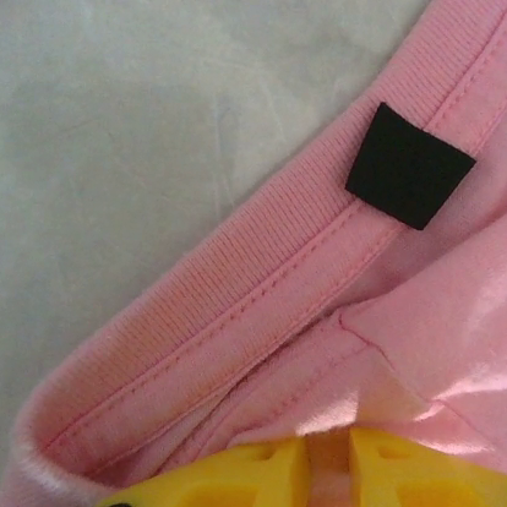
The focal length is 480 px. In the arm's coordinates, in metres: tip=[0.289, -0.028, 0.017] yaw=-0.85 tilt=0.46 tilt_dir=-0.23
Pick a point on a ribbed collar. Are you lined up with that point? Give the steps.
Ribbed collar: pixel (244, 271)
Spot straight below the gripper: (325, 452)
Gap right in the image ≈ -0.014 m
Gap up in the image ≈ 0.037 m
Image right, in the arm's axes = (cos(yaw), sin(yaw)) = (cos(-0.85), sin(-0.85)) = (0.660, -0.751)
Image up, in the arm's axes = (-sin(yaw), cos(yaw)) = (0.751, 0.660)
Move = gap right * image right + gap up * image up = -0.014 * (0.660, -0.751) + 0.037 * (0.751, 0.660) = (0.019, 0.035) m
New position = tip + move = (0.289, -0.028) + (0.019, 0.035) = (0.308, 0.007) m
Distance to move = sqrt(0.019^2 + 0.035^2) = 0.040 m
Lined up (within 0.02 m)? 0.040 >= 0.02, so no
